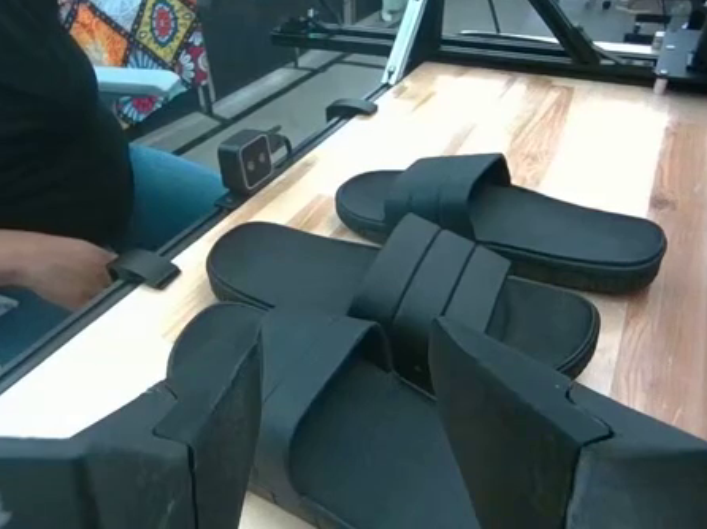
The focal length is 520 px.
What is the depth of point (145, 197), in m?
0.675
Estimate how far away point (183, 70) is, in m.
2.783
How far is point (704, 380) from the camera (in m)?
0.294
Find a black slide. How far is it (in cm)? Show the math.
Pixel: (574, 246)
Edge pixels: (354, 177), (663, 252)
Span in the image = sqrt((663 - 354)^2 + (252 - 177)^2) = 318 px
True span: about 23.4 cm
Distance from the camera = focal length * true span / span in the image = 520 * 23.4 / 318 = 38.3 cm
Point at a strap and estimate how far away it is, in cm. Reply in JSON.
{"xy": [433, 187], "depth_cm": 38.0}
